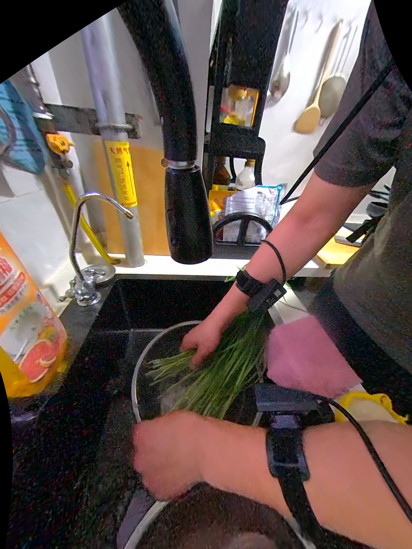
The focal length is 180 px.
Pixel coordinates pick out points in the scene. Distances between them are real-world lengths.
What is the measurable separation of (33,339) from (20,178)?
277 mm

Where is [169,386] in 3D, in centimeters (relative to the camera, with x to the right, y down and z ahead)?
(-7.4, 22.9, 36.1)

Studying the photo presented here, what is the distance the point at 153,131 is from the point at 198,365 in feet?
1.699

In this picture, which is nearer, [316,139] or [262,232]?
[262,232]

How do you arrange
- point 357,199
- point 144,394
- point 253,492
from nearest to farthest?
point 253,492 → point 357,199 → point 144,394

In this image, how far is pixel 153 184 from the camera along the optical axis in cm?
48.0

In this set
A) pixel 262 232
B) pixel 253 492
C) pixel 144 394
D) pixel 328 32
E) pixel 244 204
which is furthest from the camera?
pixel 328 32

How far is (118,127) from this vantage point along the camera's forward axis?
0.313 metres

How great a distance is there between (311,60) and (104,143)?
0.927 meters

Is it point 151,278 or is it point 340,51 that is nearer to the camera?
point 151,278

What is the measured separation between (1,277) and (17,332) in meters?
0.062

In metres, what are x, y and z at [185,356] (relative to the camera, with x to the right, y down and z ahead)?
(-0.045, 0.186, 0.399)

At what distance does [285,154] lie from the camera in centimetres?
84.8

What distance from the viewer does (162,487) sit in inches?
8.12

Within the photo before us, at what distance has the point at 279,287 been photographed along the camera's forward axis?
1.005ft

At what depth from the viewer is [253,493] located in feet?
0.579

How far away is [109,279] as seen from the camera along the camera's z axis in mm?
419

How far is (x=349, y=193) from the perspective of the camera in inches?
10.57

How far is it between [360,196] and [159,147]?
1.401 ft

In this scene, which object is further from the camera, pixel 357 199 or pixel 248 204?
pixel 248 204

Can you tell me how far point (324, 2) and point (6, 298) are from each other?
1.228 metres

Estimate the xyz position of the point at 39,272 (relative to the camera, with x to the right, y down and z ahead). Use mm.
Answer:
(-318, -4, 338)

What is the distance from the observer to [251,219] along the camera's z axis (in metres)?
0.519
